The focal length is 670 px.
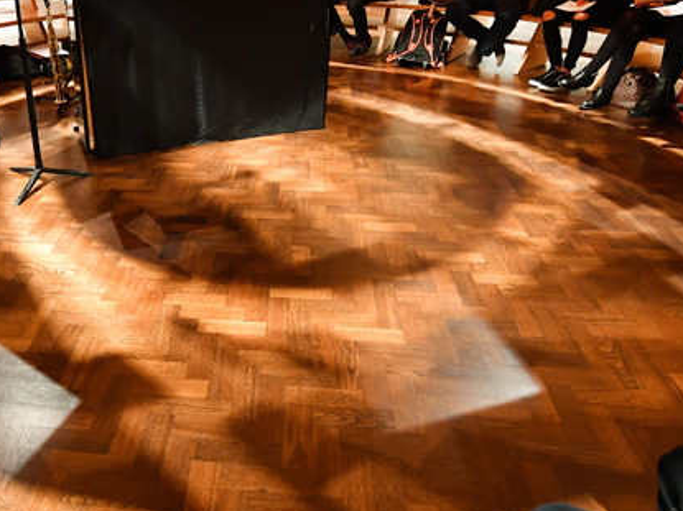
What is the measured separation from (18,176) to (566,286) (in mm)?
2555

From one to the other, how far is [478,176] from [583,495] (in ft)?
6.47

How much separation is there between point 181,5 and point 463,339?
209 centimetres

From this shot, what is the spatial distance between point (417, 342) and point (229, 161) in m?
1.66

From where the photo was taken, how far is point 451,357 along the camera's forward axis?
2293 millimetres

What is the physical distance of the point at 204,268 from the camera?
260 cm

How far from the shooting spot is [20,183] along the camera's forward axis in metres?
3.11

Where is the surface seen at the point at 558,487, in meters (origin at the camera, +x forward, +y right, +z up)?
(1.89, 0.51, -0.56)

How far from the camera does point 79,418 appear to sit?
1.88 metres

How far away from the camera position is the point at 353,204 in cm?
319

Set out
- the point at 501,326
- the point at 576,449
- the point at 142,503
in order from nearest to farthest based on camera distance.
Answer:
the point at 142,503, the point at 576,449, the point at 501,326

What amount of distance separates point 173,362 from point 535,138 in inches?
110

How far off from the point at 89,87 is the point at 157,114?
39 centimetres

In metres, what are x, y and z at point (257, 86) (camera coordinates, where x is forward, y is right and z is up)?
(3.64, -0.48, 0.96)

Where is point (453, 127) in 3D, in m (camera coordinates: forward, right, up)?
(4.23, 0.65, 0.82)

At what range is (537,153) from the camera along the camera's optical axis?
12.9 feet

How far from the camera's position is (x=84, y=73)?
10.3ft

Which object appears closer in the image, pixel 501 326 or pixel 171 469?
pixel 171 469

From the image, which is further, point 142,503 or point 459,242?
point 459,242

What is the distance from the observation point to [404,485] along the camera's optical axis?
183 cm

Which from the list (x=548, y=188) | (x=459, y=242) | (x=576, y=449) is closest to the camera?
(x=576, y=449)

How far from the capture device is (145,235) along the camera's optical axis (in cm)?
278

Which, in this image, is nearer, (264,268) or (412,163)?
(264,268)
